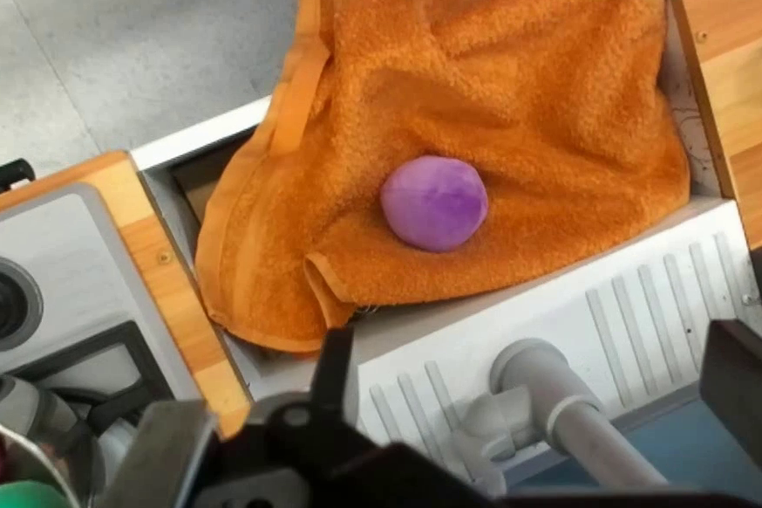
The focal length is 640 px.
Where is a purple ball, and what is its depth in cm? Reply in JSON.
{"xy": [437, 202], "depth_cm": 39.0}
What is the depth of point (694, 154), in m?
0.406
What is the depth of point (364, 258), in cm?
39.5
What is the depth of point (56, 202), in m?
0.325
